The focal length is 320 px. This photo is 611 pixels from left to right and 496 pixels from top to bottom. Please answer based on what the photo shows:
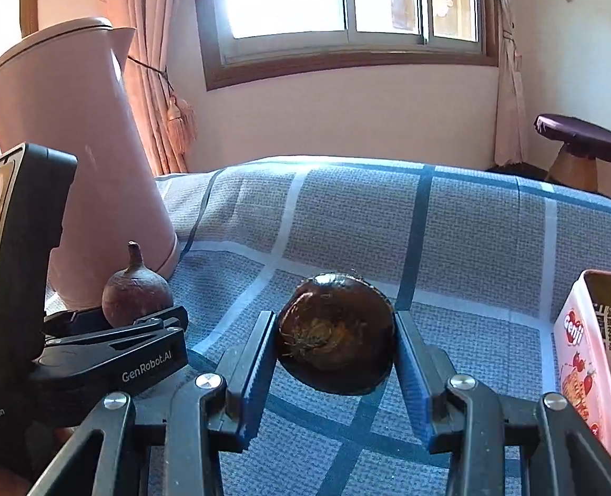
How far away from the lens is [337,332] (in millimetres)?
103

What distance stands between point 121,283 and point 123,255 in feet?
0.18

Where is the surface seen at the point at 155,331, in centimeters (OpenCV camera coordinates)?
(-7.3, 4.1, 14.2)

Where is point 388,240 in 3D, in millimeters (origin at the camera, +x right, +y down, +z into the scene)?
(61, -5, 233)

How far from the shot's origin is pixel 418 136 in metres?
1.48

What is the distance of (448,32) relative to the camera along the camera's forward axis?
1431mm

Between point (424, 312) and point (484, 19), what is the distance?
7.196 ft

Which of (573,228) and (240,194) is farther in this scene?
(240,194)

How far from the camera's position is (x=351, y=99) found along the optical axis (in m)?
1.18

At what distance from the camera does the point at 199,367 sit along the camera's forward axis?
179mm

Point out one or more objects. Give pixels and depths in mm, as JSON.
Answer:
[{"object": "pink tin box", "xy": [586, 347], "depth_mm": 115}, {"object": "dark brown round fruit", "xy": [335, 337], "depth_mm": 103}, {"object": "stool", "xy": [580, 148], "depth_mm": 1214}]

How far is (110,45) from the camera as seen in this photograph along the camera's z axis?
17.8cm

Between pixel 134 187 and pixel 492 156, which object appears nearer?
pixel 134 187

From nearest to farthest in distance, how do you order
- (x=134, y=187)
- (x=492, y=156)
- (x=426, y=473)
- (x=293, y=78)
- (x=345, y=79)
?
1. (x=426, y=473)
2. (x=134, y=187)
3. (x=293, y=78)
4. (x=345, y=79)
5. (x=492, y=156)

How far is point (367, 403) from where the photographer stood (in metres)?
0.16

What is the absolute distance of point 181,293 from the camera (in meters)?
0.25

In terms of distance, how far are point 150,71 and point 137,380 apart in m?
0.84

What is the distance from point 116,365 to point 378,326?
0.10 m
